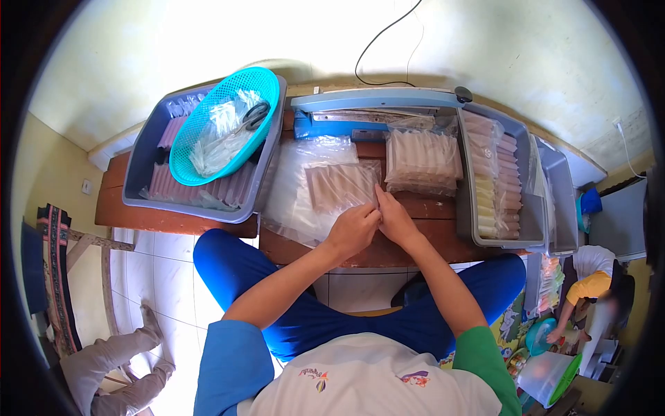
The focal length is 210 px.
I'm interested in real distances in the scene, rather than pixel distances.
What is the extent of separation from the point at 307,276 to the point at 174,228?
46.5 cm

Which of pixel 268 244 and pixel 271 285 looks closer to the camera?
pixel 271 285

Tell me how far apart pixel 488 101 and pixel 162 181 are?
106.2 cm

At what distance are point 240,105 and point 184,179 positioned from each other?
0.772 ft

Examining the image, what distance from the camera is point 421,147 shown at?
443mm

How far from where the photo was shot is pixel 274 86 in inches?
14.77

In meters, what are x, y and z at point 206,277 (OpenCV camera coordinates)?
(-0.278, 0.131, 0.381)

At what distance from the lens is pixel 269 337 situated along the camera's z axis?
15.73 inches

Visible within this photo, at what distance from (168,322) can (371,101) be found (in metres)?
1.232

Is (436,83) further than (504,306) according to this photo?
Yes

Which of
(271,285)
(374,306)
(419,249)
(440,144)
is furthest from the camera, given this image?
(374,306)

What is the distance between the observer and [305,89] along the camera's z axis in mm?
523

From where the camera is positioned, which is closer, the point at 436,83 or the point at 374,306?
the point at 436,83

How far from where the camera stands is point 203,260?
0.383 meters

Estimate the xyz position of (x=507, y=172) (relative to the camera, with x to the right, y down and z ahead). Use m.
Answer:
(0.504, -0.129, 0.463)

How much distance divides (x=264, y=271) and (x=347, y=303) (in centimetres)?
44.6

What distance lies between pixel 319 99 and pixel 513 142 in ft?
2.031

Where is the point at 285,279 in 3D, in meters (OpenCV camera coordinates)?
(-0.089, 0.113, 0.363)

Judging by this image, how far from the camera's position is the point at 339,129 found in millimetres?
501

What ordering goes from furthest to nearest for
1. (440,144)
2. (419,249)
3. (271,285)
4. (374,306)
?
(374,306), (440,144), (419,249), (271,285)

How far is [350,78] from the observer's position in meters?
0.501

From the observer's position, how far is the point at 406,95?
1.259ft

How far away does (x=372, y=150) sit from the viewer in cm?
53.6
